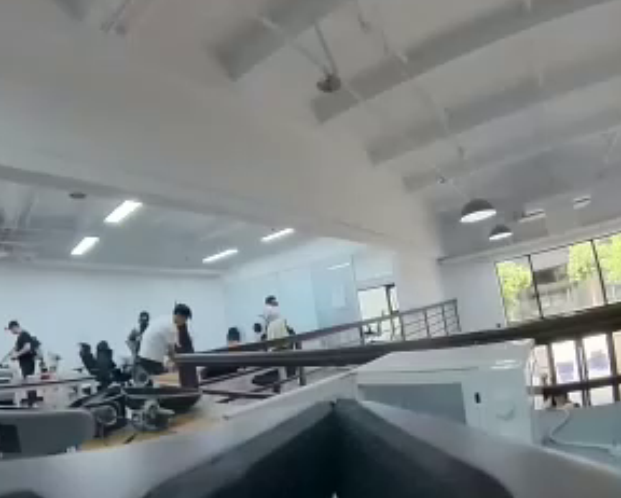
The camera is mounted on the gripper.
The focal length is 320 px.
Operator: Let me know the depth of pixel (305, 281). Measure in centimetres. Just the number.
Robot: 539.5
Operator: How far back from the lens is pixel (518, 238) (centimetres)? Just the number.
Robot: 521.4
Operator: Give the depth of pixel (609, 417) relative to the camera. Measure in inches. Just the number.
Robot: 24.0
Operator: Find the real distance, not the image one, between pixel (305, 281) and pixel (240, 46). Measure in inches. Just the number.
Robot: 142.8
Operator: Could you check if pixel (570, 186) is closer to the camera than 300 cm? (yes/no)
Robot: no
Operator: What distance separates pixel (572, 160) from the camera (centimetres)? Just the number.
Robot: 461.9
